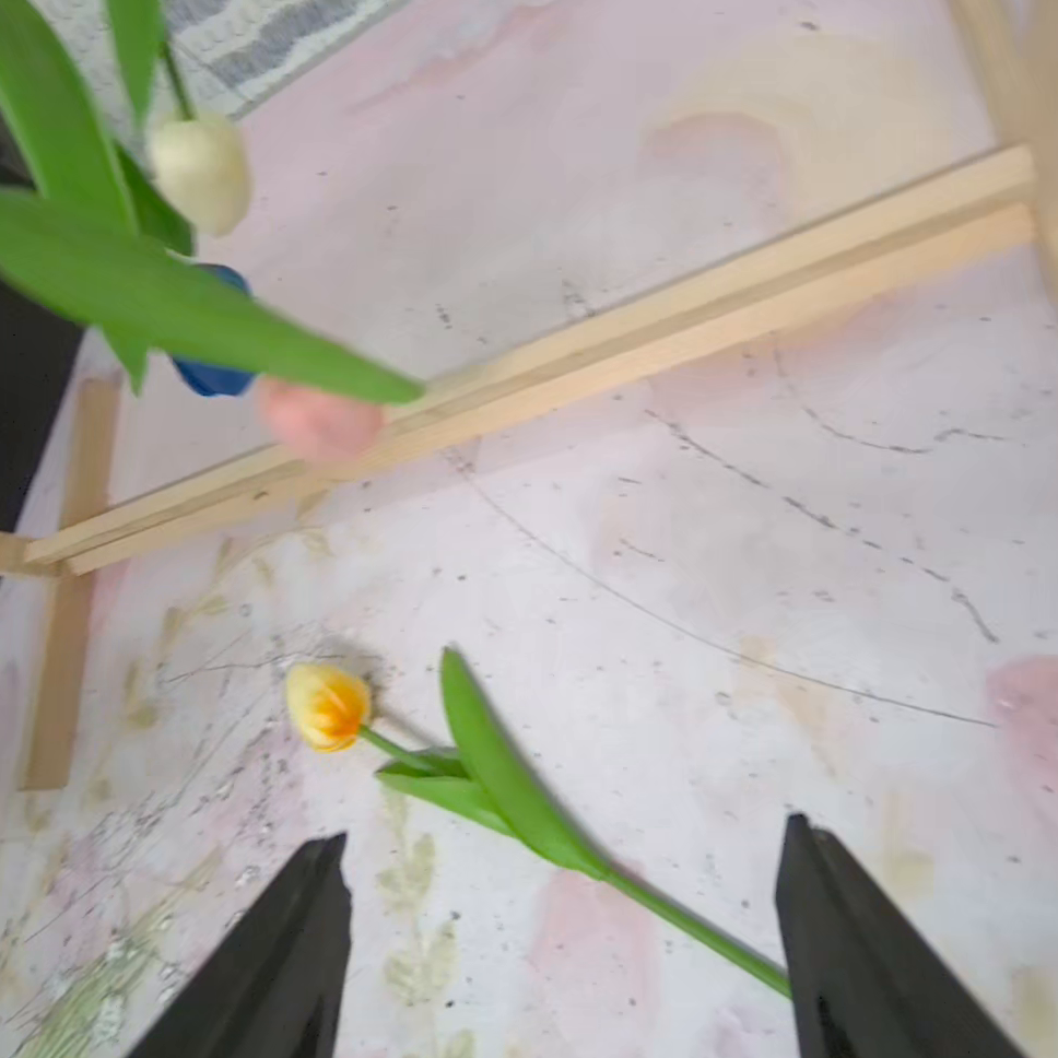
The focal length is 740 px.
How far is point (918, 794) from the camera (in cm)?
23.2
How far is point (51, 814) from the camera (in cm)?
46.5
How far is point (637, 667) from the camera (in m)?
0.292
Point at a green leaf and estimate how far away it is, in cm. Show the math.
Pixel: (496, 767)
Edge pixels: (440, 679), (573, 869)
Size in pixels = √((573 - 440)² + (869 - 679)²) = 232 px
Real size ≈ 9.1 cm
Depth = focal length · real size / size in pixels = 740 · 9.1 / 232 = 29.0 cm
